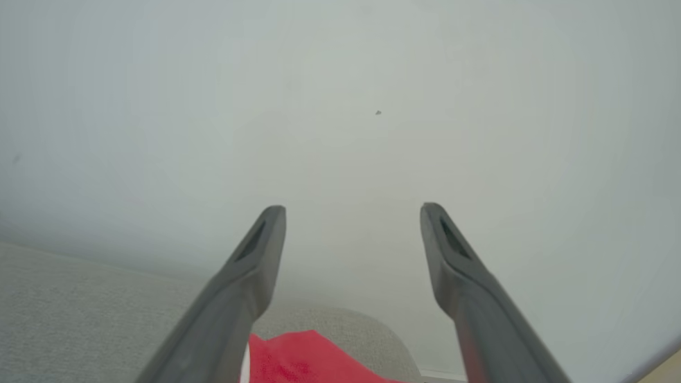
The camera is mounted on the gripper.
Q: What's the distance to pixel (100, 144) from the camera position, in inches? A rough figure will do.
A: 16
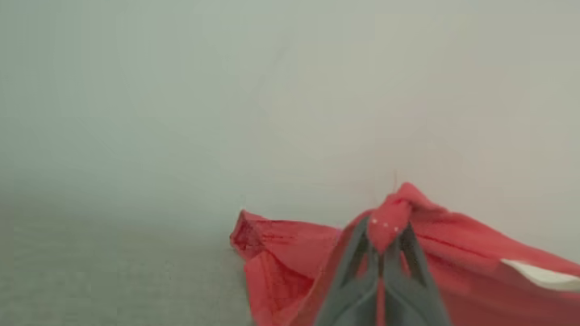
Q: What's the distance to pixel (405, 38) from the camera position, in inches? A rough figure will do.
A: 14
